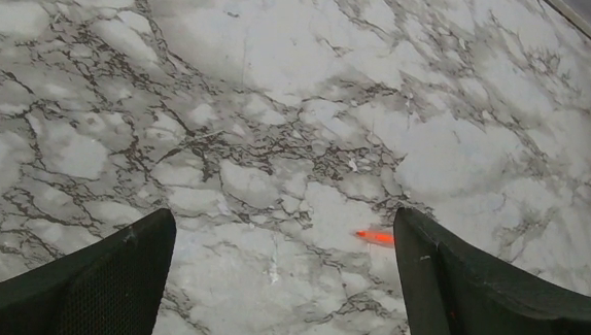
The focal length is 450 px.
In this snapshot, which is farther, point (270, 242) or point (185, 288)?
point (270, 242)

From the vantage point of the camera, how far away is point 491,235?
38.5 centimetres

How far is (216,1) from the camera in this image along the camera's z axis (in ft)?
0.91

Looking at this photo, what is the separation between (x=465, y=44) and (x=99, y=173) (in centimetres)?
35.8

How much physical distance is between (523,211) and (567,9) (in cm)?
35.4

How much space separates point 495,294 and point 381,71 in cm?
29.1

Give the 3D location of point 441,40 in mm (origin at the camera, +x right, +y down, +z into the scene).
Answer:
(135, -117, 407)

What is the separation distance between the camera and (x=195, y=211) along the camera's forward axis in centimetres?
24.0

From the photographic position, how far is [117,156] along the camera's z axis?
0.22 meters

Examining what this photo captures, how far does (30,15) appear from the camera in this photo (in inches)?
8.45

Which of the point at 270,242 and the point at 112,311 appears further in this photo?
the point at 270,242

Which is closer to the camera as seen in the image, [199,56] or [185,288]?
[185,288]

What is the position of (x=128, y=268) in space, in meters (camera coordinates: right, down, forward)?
(-0.040, 0.024, 0.109)

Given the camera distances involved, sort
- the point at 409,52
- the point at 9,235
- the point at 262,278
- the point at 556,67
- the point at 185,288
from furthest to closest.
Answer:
the point at 556,67
the point at 409,52
the point at 262,278
the point at 185,288
the point at 9,235

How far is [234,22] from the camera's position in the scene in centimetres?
28.0

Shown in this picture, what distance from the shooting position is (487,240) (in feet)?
1.25

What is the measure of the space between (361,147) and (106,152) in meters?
0.17

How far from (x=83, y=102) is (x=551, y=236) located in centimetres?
43.7

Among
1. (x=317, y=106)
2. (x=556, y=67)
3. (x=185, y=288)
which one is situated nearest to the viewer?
(x=185, y=288)

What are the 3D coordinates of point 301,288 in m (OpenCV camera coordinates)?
(0.003, 0.072, 0.266)

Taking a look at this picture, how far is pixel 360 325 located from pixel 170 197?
0.479 ft

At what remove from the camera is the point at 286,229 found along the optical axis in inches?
10.60

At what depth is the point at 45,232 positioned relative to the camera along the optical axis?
19.9 cm
